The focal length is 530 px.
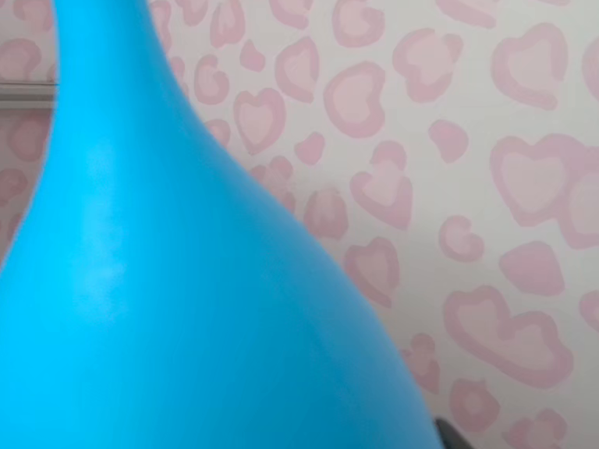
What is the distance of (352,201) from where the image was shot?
0.564 metres

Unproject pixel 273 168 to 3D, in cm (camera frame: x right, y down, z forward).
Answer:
(-3.3, -6.1, 60.4)

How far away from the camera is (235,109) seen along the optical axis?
617 millimetres

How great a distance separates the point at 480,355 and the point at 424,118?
0.675ft

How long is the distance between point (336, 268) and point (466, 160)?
0.455m

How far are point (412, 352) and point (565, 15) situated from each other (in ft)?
1.021

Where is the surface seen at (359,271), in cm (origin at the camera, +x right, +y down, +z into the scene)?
(5.6, 4.3, 57.1)

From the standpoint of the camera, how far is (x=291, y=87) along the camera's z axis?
1.894 ft

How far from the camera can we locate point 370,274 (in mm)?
565

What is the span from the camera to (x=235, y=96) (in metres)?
0.615

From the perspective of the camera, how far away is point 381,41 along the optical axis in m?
0.521

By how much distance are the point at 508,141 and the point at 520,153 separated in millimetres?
13

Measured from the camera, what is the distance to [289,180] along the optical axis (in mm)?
597

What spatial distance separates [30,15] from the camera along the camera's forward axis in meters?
0.624

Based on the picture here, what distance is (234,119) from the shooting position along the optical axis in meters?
0.619

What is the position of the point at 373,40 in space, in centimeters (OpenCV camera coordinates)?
(7.1, -17.3, 52.5)

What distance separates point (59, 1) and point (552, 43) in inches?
18.78
